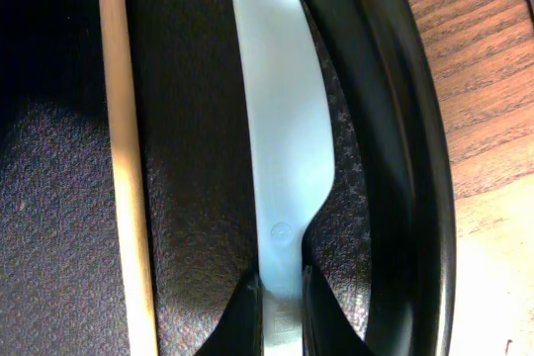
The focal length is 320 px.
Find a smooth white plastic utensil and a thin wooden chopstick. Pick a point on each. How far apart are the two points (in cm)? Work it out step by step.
Smooth white plastic utensil: at (285, 92), depth ≈ 8.3 cm
Thin wooden chopstick: at (116, 45), depth ≈ 8.3 cm
Difference in the image plane ≈ 4.6 cm
Depth difference = 8.3 - 8.3 = 0.0 cm
Distance = √(difference in the image plane² + depth difference²) = √(4.6² + 0.0²) = 4.6 cm
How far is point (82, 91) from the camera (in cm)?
8.6
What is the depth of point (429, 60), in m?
0.084
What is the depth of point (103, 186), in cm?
9.0
